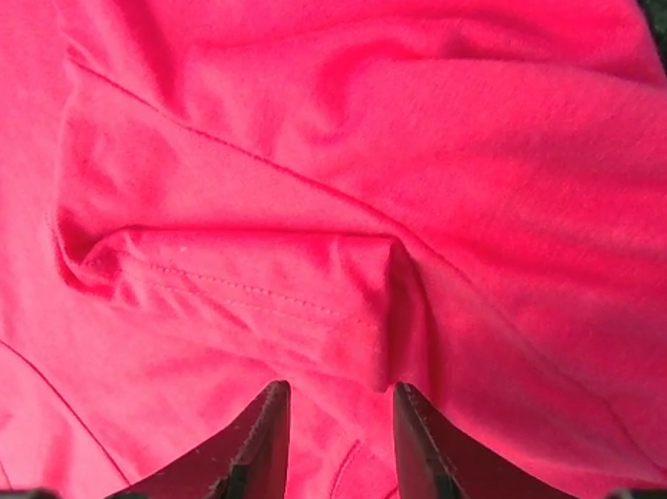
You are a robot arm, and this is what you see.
Q: How far to go forward till I'm level with the pink cloth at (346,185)?
[a] 24 mm
[b] 37 mm
[c] 16 mm
[d] 10 mm
A: b
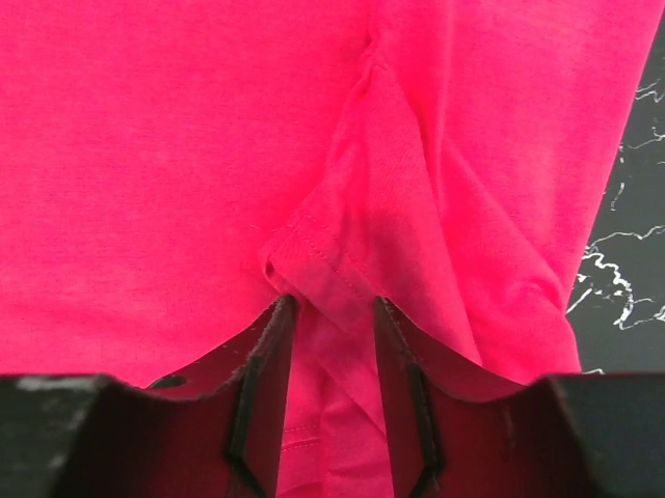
Q: How far to go forward till I'm level with the pink cloth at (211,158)?
[a] 24 mm
[b] 64 mm
[c] 104 mm
[d] 39 mm
A: a
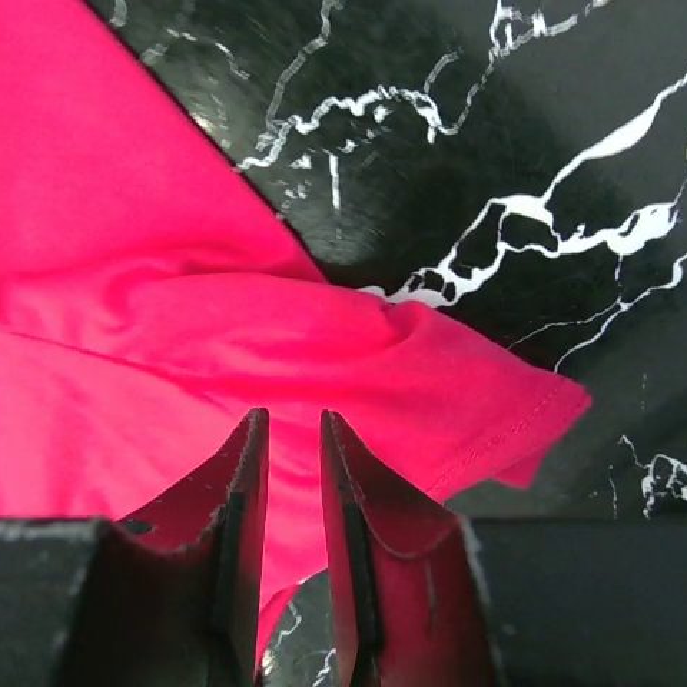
Q: How far to go forward till I'm level with the pink cloth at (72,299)?
[a] 10 mm
[b] 63 mm
[c] 19 mm
[d] 34 mm
A: b
